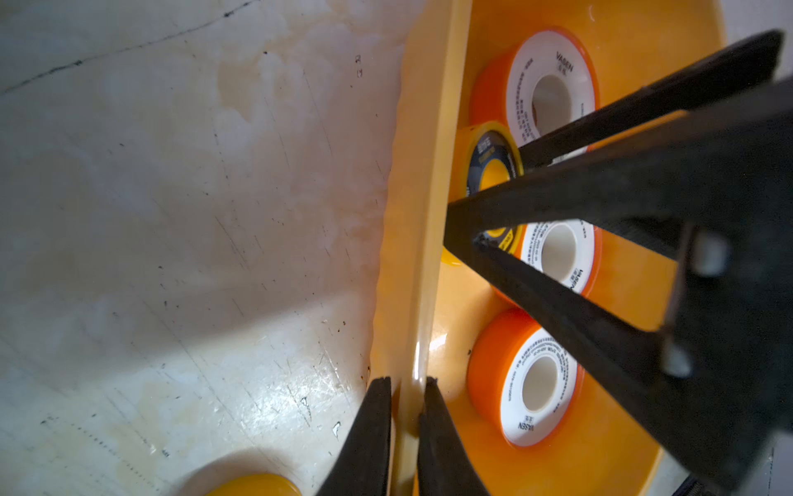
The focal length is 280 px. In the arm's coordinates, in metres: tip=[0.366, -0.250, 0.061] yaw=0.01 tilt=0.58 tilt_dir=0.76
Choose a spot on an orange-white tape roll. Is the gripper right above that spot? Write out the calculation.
Orange-white tape roll: pixel (524, 374)
Going straight down, the gripper lands at: (359, 342)
Offset right in the picture ≈ 0.086 m
Offset up in the picture ≈ -0.023 m
Picture right, in the arm's axes = (cos(yaw), sin(yaw)) = (cos(0.01), sin(0.01)) = (1.000, 0.010)
Picture up, in the arm's axes = (-sin(yaw), cos(yaw)) = (-0.010, 1.000)
Move = offset right * picture right + offset up * picture up = 0.086 * (1.000, 0.010) + (-0.023) * (-0.010, 1.000) = (0.086, -0.022) m
Target = tip + move = (0.366, -0.250) + (0.086, -0.022) = (0.452, -0.272) m
Length of the move = sqrt(0.086^2 + (-0.022)^2) = 0.089 m
Lined up (within 0.02 m)? 0.089 >= 0.02, so no
